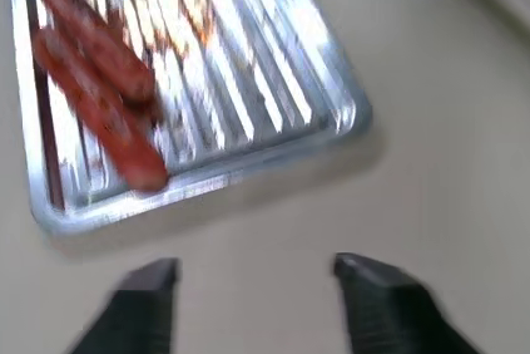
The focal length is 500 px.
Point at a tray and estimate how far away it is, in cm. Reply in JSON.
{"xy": [258, 91], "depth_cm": 23.0}
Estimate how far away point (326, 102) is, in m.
0.218
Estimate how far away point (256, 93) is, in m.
0.230
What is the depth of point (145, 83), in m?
0.229
